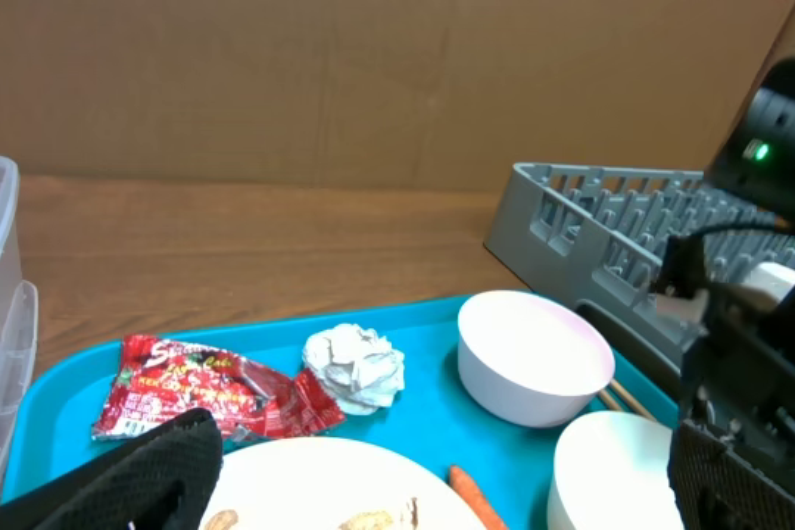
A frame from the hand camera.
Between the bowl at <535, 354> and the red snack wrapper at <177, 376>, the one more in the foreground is the red snack wrapper.
